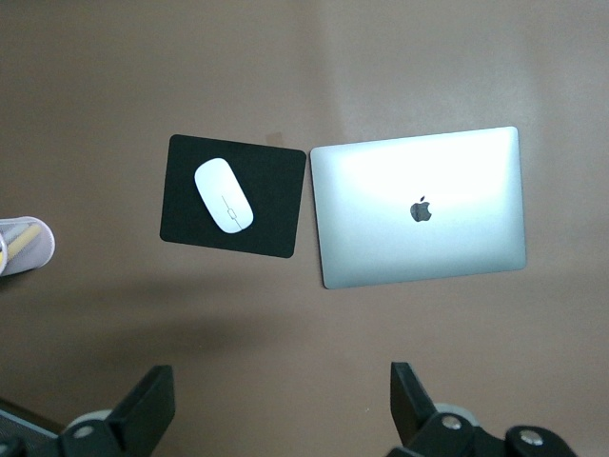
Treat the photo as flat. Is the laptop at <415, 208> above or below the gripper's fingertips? Above.
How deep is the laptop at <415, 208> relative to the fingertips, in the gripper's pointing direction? 38.7 cm.
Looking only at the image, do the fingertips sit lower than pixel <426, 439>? No.
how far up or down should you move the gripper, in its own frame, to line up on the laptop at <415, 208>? Up 6.4 cm.
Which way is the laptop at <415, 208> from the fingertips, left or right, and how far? Right 16.9 cm.
